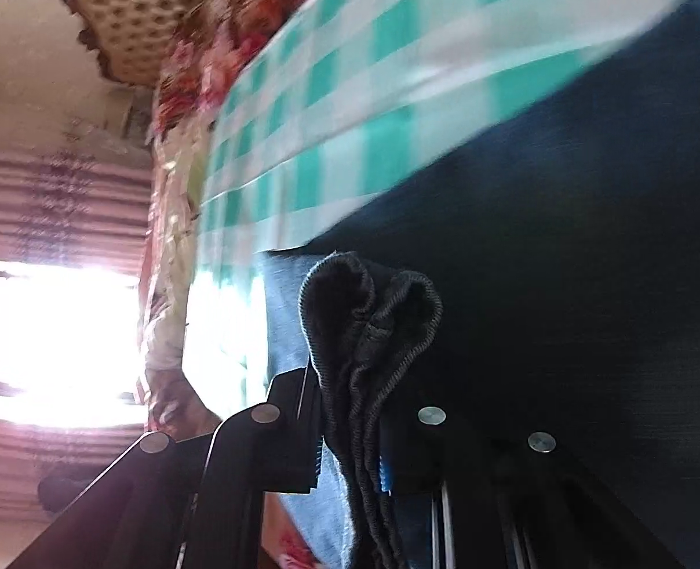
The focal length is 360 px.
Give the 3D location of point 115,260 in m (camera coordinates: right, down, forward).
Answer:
(-1.705, -0.143, 2.182)

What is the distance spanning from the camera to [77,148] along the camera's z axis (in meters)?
1.971

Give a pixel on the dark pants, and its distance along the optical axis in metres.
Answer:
[604,279], 0.111 metres

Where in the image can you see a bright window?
[47,337]

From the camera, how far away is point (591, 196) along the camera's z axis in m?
0.113

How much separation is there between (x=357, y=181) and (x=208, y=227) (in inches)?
17.82

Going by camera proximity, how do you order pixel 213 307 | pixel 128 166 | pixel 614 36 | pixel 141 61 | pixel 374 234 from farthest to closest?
1. pixel 128 166
2. pixel 141 61
3. pixel 213 307
4. pixel 374 234
5. pixel 614 36

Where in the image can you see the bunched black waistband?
[372, 326]

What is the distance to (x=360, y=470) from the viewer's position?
0.094 meters

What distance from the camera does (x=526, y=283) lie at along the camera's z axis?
0.140 meters

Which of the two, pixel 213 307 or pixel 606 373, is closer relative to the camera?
pixel 606 373

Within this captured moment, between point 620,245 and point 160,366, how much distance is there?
97.3 cm

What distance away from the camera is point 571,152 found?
11.7 centimetres

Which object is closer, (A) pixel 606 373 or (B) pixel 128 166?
(A) pixel 606 373

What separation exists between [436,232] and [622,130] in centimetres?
10.8

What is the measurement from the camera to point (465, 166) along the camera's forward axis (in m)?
0.167

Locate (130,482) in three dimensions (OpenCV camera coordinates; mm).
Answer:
(-49, 46, 61)

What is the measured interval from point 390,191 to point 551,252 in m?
0.110

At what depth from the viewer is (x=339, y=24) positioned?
30.7cm

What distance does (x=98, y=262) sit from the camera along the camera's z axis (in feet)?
6.902
